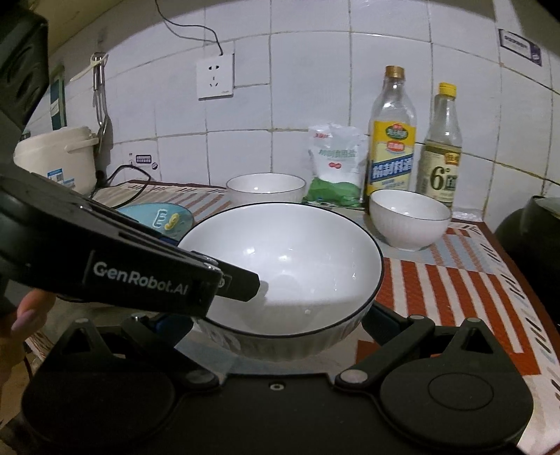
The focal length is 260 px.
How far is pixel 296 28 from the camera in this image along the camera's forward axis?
14.45 inches

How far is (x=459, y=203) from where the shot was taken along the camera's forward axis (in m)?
0.42

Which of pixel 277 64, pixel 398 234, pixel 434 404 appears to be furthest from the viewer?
pixel 277 64

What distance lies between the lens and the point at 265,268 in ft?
0.61

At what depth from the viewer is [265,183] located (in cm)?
43.4

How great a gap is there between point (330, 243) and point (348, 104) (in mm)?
359

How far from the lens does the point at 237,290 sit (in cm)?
13.4

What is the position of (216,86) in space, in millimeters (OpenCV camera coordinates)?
(-125, -323, 462)

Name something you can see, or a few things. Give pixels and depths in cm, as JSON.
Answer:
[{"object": "wall socket", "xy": [215, 77], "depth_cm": 45.2}, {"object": "cream rice cooker", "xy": [59, 157], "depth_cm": 46.4}]

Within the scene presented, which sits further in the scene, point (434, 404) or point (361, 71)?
point (361, 71)

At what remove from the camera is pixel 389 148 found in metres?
0.37

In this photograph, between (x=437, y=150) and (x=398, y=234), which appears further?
(x=437, y=150)

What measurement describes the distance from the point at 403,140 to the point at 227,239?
0.34m

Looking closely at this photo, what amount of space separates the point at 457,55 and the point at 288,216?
46.6 centimetres

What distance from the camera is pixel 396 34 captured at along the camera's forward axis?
0.32 meters

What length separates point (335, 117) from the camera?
1.422 ft

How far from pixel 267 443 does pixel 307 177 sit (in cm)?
50.0

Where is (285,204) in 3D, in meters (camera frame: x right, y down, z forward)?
(0.007, -0.027, 0.187)
